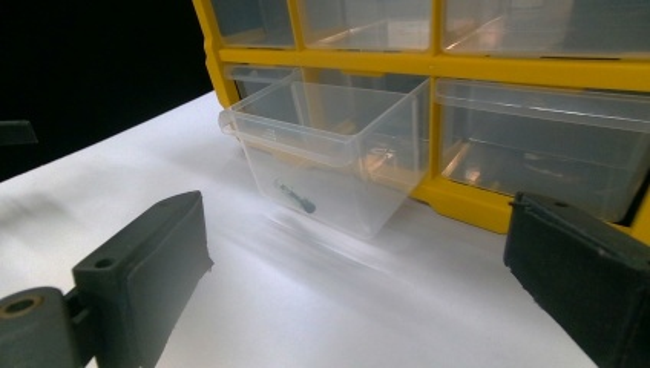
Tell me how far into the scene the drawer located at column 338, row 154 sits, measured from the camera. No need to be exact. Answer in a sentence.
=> Its depth is about 18cm.
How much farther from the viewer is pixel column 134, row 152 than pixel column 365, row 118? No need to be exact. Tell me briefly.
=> 21cm more distance.
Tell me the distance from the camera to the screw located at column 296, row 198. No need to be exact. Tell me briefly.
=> Close to 25cm.
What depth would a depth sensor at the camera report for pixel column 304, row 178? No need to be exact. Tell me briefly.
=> About 23cm.
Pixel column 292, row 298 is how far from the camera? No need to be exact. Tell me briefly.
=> Close to 22cm.
